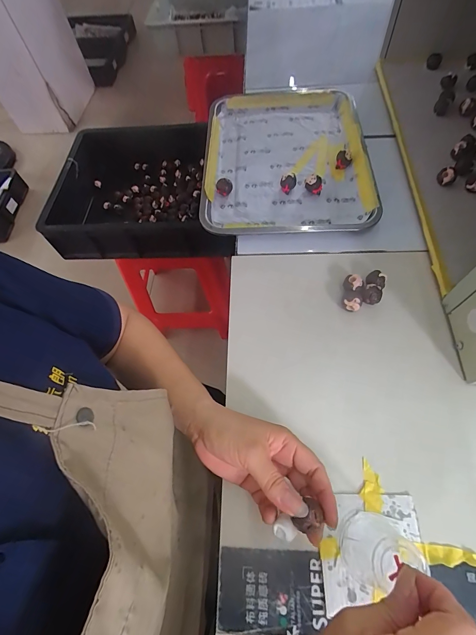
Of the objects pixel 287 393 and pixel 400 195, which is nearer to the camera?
pixel 287 393

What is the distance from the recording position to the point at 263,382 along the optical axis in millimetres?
360

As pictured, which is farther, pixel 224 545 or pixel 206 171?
pixel 206 171

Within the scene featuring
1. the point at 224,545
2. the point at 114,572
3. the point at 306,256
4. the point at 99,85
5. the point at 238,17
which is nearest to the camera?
the point at 114,572

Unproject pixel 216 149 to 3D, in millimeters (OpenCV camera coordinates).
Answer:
(-37, -294, 544)

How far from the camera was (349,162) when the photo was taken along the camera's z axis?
0.510 metres

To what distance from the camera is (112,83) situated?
88.00 inches

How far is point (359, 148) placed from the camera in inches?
21.04

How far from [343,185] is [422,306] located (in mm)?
231

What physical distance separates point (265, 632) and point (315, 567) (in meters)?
0.065

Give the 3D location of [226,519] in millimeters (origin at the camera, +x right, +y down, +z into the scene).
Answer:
(-11, 196, 303)

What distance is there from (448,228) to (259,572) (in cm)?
51.1

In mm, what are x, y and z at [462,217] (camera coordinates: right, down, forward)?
(337, -150, 467)

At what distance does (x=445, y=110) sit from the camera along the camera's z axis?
22.48 inches

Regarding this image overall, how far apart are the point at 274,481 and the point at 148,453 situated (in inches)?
4.15

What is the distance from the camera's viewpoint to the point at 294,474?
0.926 ft

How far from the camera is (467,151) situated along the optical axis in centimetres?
49.0

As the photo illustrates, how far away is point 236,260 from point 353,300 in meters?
0.168

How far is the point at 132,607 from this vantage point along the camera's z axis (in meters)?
0.190

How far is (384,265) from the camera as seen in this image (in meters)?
0.431

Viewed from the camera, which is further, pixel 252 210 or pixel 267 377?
pixel 252 210

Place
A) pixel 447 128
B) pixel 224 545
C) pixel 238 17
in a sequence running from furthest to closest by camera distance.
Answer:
1. pixel 238 17
2. pixel 447 128
3. pixel 224 545

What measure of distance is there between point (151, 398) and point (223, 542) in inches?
6.10
